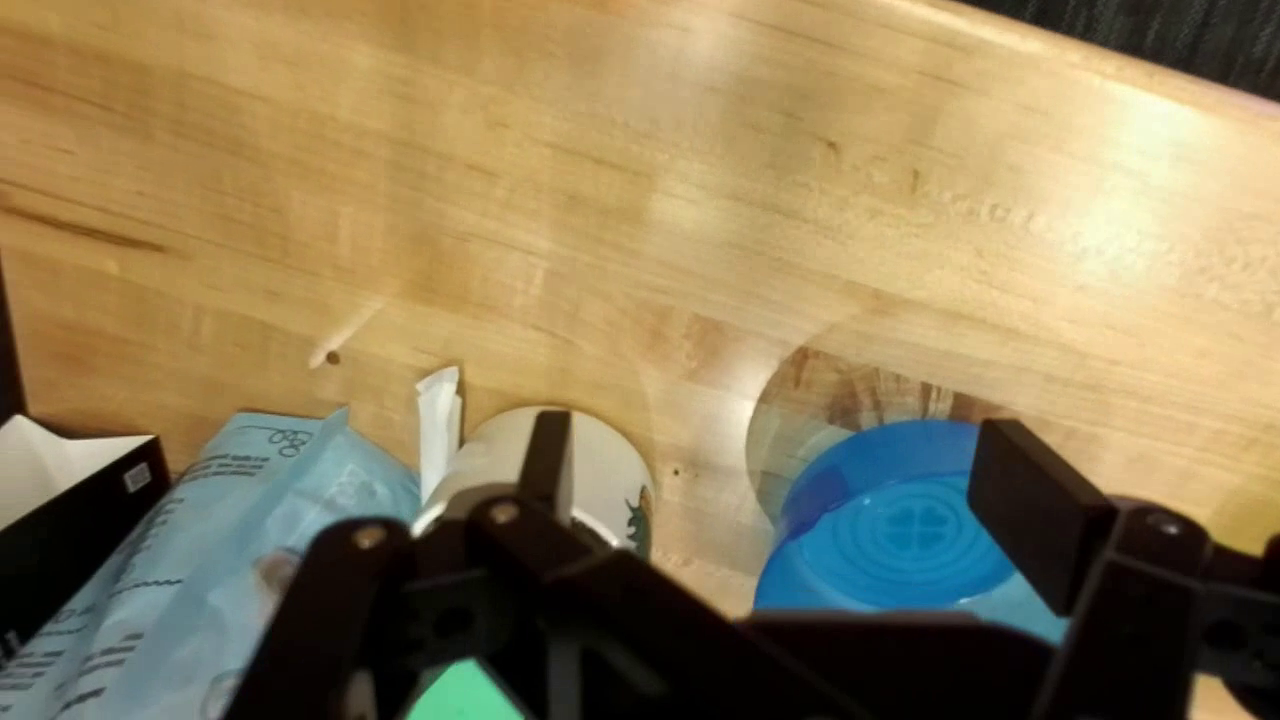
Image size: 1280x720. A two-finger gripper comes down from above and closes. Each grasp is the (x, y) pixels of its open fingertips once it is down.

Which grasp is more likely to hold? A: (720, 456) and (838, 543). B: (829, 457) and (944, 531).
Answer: A

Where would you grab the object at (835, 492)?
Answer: [[708, 461], [840, 560]]

